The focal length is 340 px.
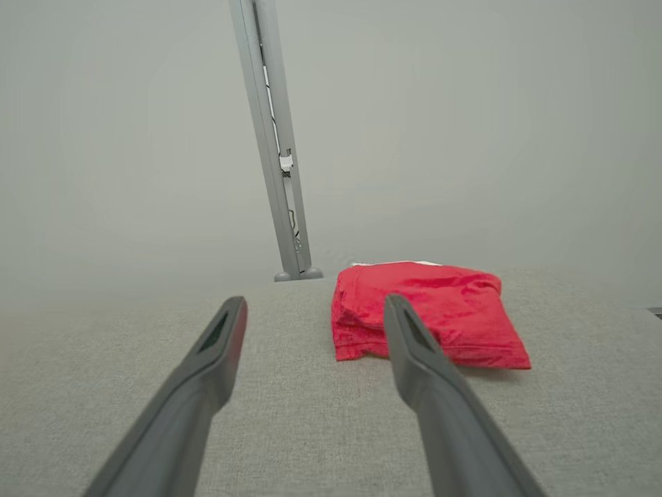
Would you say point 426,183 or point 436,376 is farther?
point 426,183

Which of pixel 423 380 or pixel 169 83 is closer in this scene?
pixel 423 380

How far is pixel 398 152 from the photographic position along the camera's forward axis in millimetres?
678

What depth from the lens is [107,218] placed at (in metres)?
0.711

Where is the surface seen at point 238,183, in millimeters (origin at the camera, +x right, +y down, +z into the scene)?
(-188, -130, 689)

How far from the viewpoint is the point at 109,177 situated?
67.8cm

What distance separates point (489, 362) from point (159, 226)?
69.1cm

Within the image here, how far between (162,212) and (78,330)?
0.368 m

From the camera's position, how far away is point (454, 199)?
2.339 feet

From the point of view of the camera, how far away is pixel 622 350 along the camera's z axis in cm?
29.4

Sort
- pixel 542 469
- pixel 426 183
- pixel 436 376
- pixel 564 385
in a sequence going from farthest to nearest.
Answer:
pixel 426 183 > pixel 564 385 > pixel 542 469 > pixel 436 376

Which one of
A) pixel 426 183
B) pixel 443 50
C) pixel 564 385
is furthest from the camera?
pixel 426 183

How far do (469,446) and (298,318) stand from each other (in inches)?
12.34

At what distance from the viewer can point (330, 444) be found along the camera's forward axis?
0.720ft

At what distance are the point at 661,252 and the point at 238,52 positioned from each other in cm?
95.1

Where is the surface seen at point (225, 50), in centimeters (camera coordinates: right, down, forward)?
(-18.5, -34.4, 60.2)

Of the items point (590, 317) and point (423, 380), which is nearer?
point (423, 380)

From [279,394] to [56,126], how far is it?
0.717 metres

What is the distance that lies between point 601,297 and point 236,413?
398 millimetres

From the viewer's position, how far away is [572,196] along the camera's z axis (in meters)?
0.705

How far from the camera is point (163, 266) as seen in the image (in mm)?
757

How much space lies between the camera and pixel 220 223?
721mm

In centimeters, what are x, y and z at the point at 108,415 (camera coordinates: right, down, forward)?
(-18.3, 13.7, 25.4)
